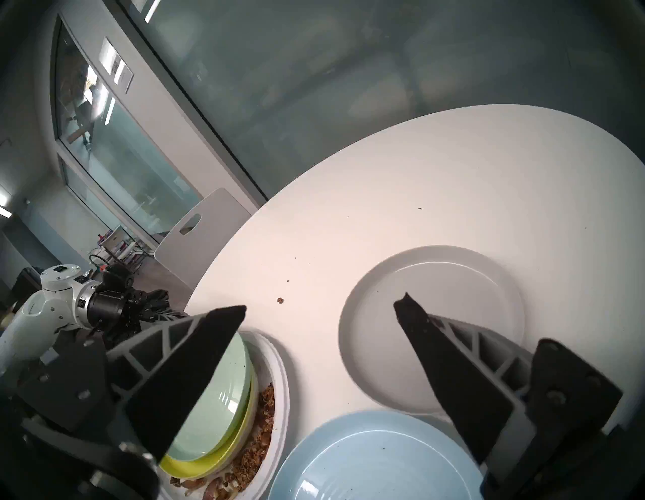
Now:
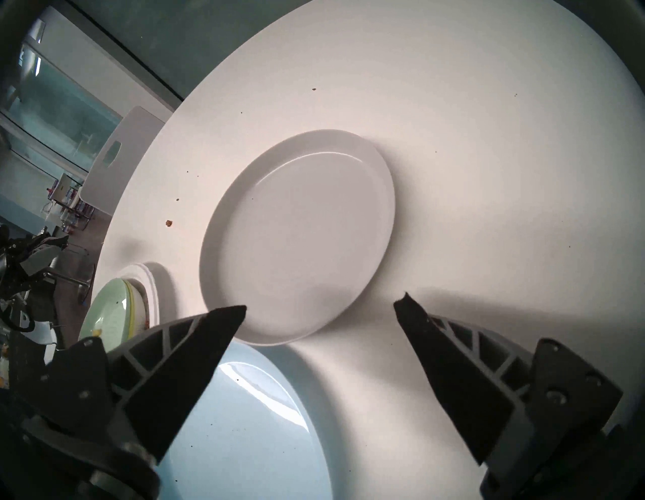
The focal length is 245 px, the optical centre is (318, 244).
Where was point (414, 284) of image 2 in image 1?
hidden
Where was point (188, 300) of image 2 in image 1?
[313, 375]
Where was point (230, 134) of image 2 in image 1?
[339, 233]
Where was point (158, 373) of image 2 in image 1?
on the gripper
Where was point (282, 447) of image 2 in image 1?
out of view
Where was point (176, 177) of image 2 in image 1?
[282, 261]
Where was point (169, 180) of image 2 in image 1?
[273, 262]
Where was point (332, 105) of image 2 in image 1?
[440, 224]
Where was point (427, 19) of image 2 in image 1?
[508, 157]
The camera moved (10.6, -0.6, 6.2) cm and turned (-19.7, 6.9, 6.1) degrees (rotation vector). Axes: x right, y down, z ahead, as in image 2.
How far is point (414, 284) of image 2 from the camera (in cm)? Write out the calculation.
Match in image 1: hidden, so can't triangulate
Depth ≈ 14.6 cm
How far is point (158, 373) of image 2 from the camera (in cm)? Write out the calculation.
Match in image 1: it moves with the camera, so can't triangulate
Depth ≈ 5.9 cm
